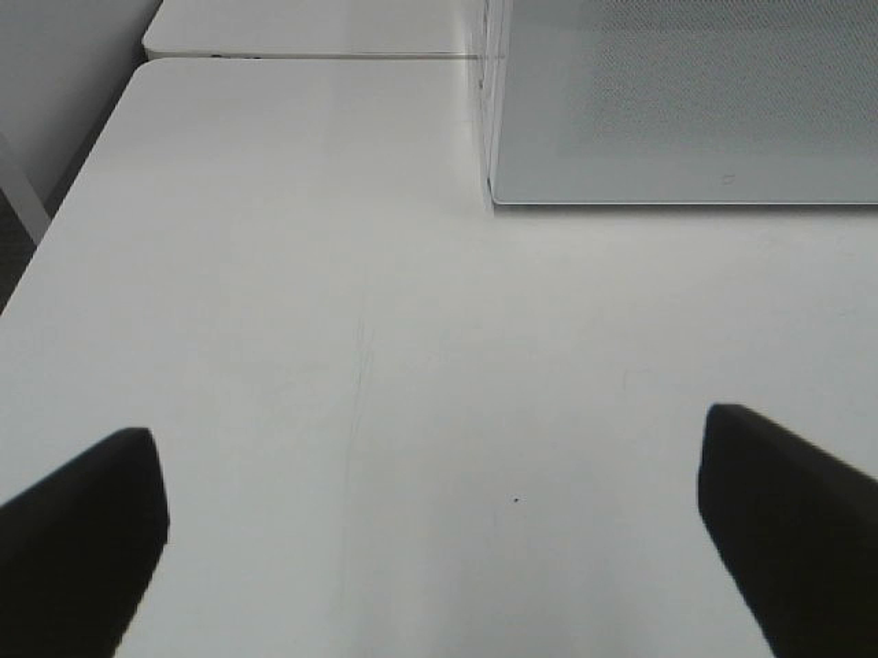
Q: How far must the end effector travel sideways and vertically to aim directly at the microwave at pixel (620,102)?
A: 128mm right, then 34mm up
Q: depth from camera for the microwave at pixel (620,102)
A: ~453mm
